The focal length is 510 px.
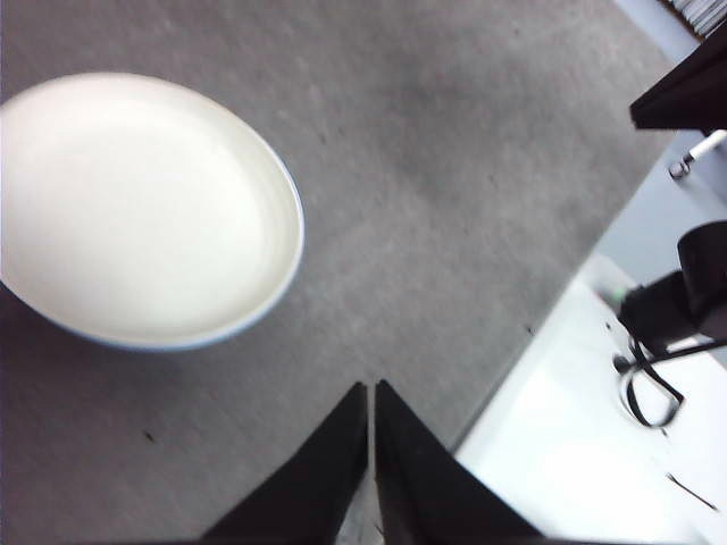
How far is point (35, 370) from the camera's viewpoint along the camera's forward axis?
302 millimetres

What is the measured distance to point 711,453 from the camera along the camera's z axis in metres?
0.488

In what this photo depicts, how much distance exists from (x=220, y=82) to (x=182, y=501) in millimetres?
331

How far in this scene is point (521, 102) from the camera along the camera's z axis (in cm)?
61.3

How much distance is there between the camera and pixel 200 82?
17.18 inches

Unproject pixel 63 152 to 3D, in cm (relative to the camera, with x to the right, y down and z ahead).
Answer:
(-19.1, -7.5, 32.1)

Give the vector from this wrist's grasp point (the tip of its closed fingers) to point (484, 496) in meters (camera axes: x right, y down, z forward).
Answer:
(0.015, 0.003, -0.048)

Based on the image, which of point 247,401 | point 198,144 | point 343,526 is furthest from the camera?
point 198,144

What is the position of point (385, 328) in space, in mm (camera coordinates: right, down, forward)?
(11, 44, 410)

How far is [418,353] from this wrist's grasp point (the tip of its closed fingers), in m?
0.293

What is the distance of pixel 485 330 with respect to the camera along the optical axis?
0.448 m

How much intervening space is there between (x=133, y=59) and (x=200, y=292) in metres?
0.223

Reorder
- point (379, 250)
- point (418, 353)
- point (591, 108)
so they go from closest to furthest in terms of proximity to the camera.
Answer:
point (418, 353) → point (379, 250) → point (591, 108)

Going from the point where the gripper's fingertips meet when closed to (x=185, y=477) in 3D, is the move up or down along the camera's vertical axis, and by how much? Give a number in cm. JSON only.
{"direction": "down", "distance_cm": 9.3}

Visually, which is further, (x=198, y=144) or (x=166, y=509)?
(x=198, y=144)

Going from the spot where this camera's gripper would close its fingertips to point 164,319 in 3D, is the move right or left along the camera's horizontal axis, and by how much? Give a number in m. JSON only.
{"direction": "left", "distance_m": 0.126}

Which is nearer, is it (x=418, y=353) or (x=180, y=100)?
(x=180, y=100)

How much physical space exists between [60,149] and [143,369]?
14.6 cm

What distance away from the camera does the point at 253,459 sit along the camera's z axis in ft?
1.081

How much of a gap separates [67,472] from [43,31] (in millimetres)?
330

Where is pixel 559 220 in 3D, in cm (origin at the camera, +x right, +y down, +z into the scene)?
(19.9, -5.6, 55.0)

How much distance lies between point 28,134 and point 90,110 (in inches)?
1.63

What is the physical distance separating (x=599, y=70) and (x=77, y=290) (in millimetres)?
704

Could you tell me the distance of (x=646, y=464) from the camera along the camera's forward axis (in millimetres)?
450

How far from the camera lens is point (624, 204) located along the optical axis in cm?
60.8

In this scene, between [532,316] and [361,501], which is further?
[532,316]

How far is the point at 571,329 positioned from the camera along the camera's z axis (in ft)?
1.597
